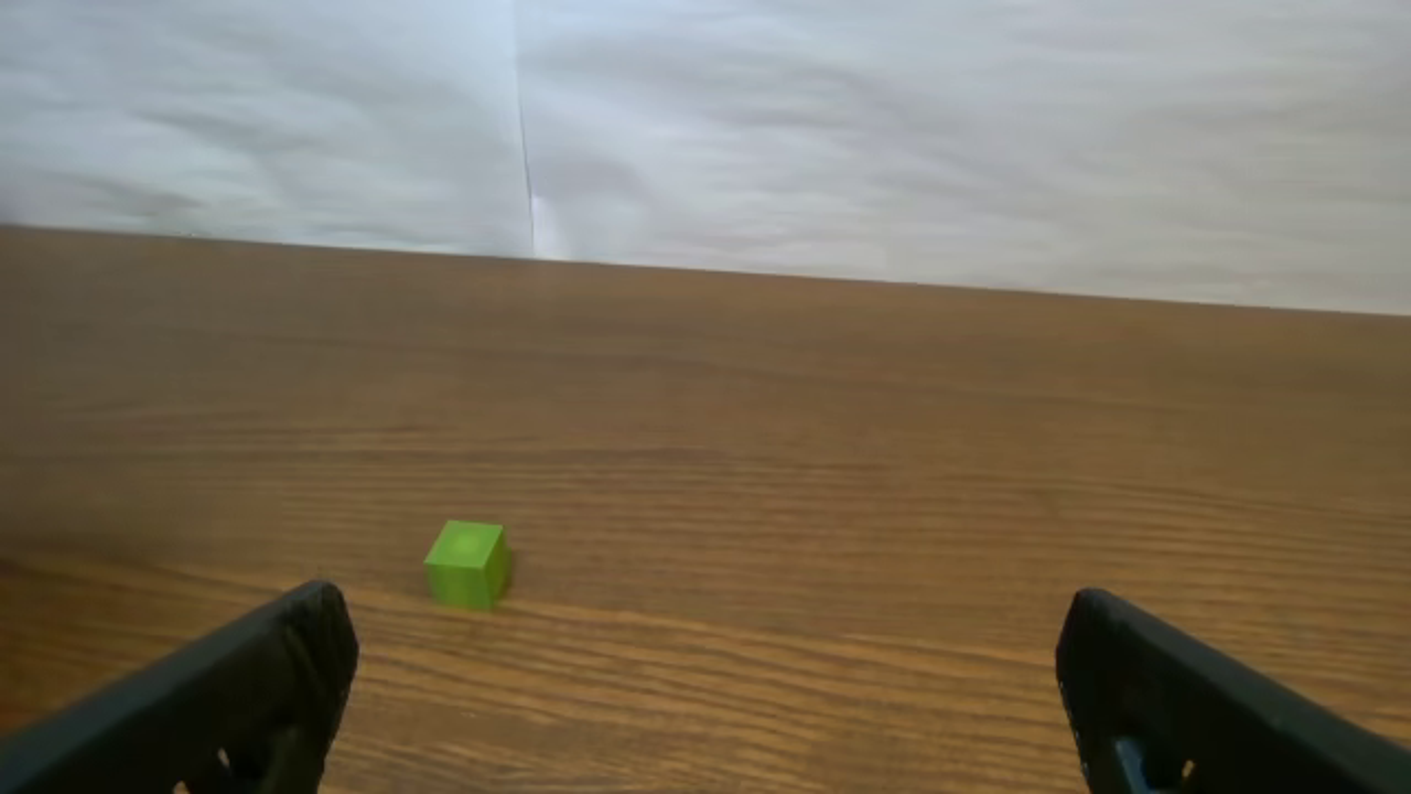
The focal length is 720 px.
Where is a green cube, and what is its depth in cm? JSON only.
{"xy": [466, 561], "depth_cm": 30.8}
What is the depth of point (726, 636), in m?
0.31
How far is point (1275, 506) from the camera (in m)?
0.39
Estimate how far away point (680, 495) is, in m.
0.39
